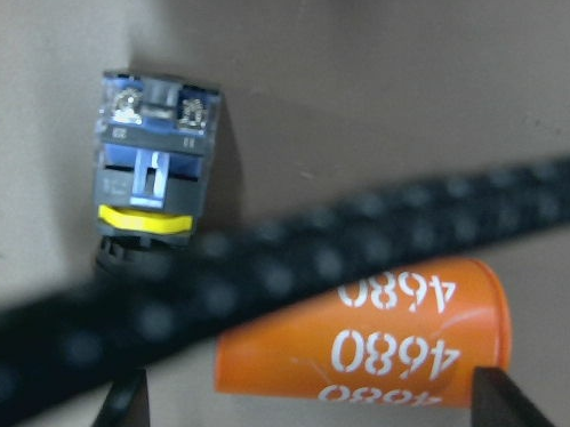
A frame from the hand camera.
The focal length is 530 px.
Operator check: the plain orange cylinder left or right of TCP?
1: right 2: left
1: right
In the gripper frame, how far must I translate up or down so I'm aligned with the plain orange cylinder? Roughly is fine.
up by 0.02 metres
